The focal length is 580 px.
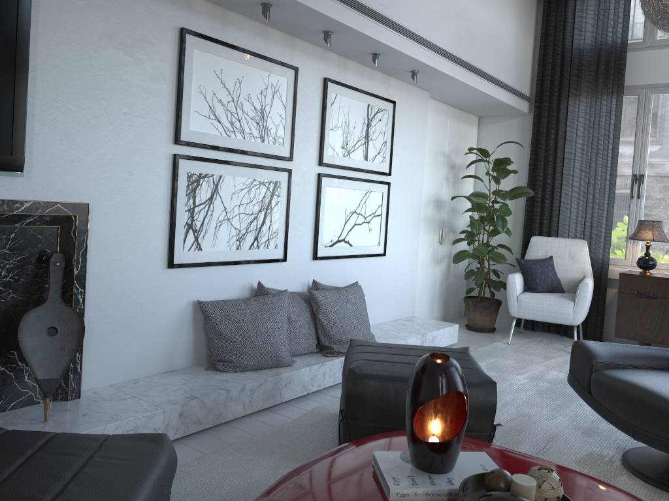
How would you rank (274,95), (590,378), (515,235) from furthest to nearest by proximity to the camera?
1. (515,235)
2. (274,95)
3. (590,378)

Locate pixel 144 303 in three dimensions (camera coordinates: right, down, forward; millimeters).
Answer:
(-841, 337, 2555)

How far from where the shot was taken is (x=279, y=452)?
2.24 meters

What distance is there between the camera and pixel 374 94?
3821mm

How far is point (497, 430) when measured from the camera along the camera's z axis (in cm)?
259

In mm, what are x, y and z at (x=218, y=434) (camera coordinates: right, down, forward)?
(-477, 853, 2383)

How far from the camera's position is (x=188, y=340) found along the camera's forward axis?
2766 millimetres

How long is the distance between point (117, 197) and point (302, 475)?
1.47m

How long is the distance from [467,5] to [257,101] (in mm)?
1881

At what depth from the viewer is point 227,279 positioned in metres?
2.94

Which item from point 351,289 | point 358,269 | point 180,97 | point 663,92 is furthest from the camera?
point 663,92

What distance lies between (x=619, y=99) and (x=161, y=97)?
12.1 feet

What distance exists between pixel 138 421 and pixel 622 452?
6.48ft

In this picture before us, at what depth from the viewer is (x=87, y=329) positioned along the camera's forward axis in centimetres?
235

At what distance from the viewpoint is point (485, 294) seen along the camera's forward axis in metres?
5.39

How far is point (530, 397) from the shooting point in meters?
3.11

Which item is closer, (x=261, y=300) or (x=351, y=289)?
(x=261, y=300)

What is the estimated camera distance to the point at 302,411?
107 inches

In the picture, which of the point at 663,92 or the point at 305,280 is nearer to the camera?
the point at 305,280

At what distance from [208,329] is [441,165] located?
2.83 metres

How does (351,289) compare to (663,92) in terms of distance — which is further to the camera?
(663,92)

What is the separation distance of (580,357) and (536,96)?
312 centimetres

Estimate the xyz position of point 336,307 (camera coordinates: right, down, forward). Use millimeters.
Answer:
(9, 446, 3211)
